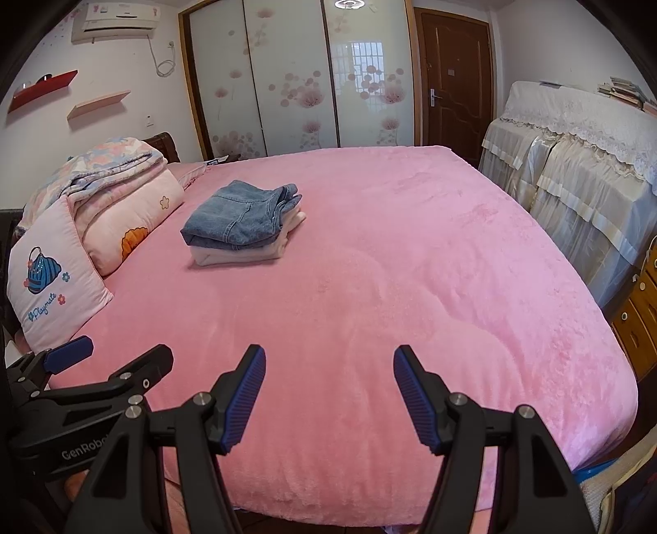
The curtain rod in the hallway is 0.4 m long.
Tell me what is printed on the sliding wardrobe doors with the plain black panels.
The panels are pale, with flower prints.

Work out how far the spot at (457, 193) is from the camera's viewpoint. Use millimetres. Digits only.
780

Is the camera closer to the pink bed cover seen at (390, 288) than to the folded white garment seen at (242, 255)?
Yes.

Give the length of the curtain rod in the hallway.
The curtain rod in the hallway is 0.4 m long.

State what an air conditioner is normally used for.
It is used to cool the air in a room.

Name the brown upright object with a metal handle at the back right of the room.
A door.

